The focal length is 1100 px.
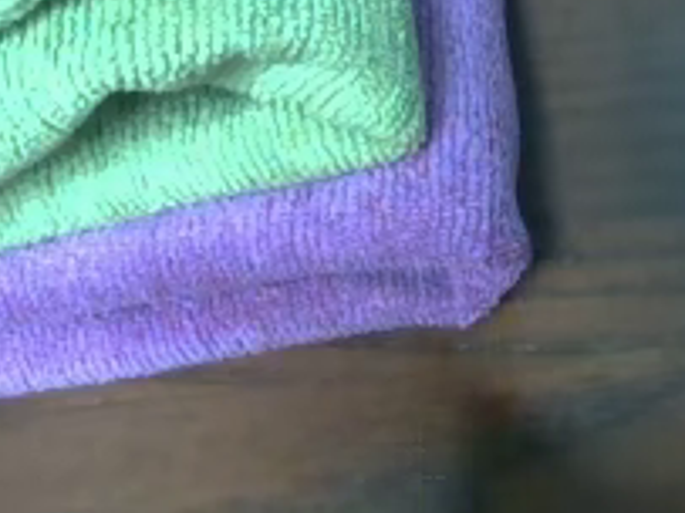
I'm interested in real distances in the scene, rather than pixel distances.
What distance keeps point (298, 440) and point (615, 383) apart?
0.054 meters

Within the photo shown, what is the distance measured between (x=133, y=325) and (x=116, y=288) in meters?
0.012

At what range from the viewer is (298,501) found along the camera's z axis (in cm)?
18.8

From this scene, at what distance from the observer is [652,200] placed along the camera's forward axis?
189 millimetres

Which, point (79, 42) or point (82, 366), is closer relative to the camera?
point (79, 42)

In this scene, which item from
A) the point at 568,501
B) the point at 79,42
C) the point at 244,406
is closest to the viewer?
the point at 79,42

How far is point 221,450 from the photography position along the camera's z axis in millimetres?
197

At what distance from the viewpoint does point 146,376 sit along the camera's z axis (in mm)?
207

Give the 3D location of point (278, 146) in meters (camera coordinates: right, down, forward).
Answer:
(-0.009, -0.016, 0.166)

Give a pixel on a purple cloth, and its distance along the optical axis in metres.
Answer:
[180, 285], 0.183 metres

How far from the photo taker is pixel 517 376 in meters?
0.184

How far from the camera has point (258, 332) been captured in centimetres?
19.3

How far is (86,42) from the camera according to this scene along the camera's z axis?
0.144 meters

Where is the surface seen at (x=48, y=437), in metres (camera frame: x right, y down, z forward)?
(-0.049, 0.031, 0.208)

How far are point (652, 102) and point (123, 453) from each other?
112mm

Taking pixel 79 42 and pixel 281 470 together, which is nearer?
pixel 79 42

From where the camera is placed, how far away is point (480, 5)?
186mm
